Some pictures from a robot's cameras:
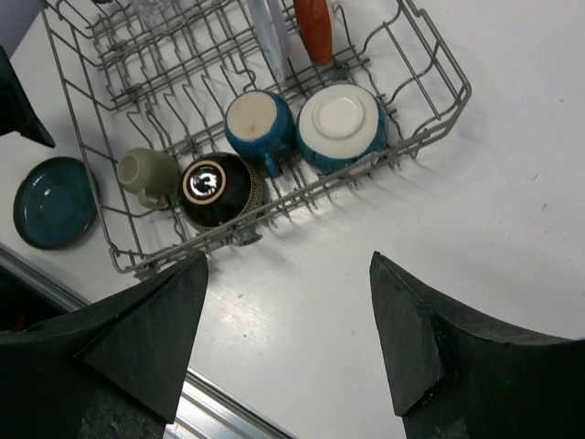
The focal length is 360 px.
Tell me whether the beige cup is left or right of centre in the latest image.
left
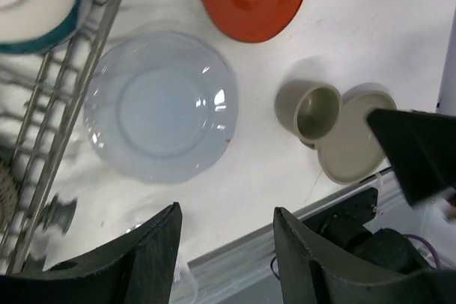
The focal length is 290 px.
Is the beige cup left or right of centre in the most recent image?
right
